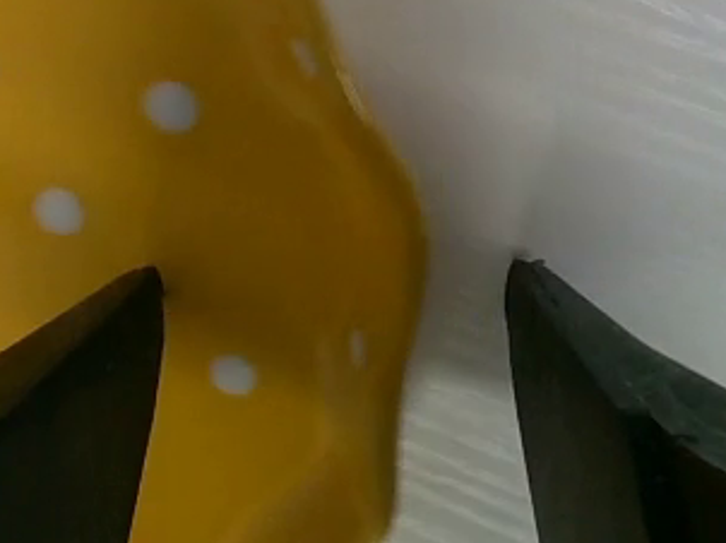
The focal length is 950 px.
Q: please estimate depth for the surface at (61, 186)
Tell me briefly.
A: That's 150 mm.
Q: Who's farther from the camera here, the surface at (469, 200) or the surface at (92, 347)? Tell me briefly.
A: The surface at (469, 200) is further.
Q: What is the depth value of the surface at (181, 135)? Tell me briefly.
A: Looks like 144 mm.
Q: What's the distance from my viewpoint to the surface at (623, 154)? Tell me briefly.
A: It's 135 mm away.
Q: What's the depth of the surface at (710, 342) in this frame? Tell me briefly.
A: I'd say 144 mm.
